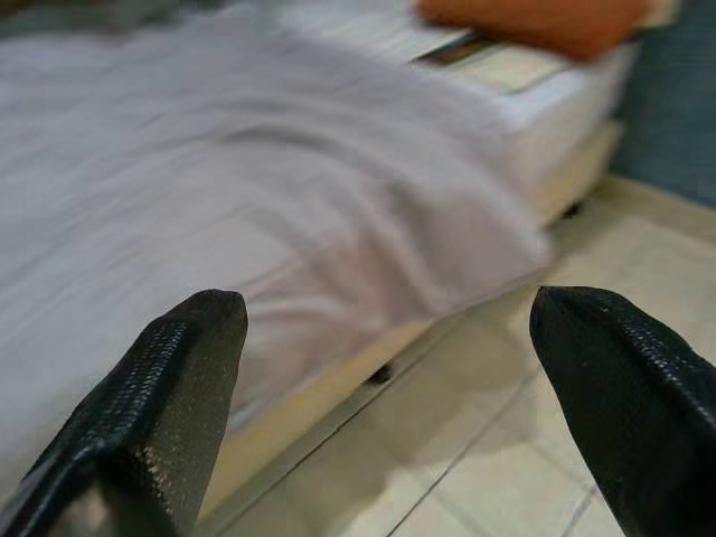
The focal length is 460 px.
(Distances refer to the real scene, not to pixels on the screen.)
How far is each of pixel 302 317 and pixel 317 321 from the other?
2.1cm

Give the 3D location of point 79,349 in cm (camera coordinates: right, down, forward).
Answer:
(-24.6, 7.1, 39.7)

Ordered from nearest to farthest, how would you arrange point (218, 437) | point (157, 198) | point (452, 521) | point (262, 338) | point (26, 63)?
point (218, 437)
point (262, 338)
point (157, 198)
point (452, 521)
point (26, 63)

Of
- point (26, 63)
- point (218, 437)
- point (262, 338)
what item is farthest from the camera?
point (26, 63)

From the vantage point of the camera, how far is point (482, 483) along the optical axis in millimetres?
774

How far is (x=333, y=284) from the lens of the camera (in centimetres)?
51.0

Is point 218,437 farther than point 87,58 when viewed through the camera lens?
No

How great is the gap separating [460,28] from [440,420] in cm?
84.2

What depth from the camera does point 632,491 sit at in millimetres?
72

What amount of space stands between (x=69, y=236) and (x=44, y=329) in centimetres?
13.6

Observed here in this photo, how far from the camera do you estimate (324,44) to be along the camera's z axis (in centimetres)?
95.8

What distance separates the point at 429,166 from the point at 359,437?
1.684 ft

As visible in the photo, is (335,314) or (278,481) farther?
(278,481)

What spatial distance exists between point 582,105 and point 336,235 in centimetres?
67.6

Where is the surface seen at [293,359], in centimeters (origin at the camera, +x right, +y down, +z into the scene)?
(-7.1, 9.6, 48.1)

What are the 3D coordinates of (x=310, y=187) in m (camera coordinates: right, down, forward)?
(-0.062, -0.098, 0.558)

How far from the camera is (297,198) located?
546mm

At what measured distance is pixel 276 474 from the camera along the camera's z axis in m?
0.799

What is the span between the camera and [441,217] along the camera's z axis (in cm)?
55.9

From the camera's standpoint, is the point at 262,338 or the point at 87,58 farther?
the point at 87,58

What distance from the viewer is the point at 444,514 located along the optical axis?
0.746 metres

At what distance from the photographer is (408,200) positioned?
55.3cm

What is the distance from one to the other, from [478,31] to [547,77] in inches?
8.86
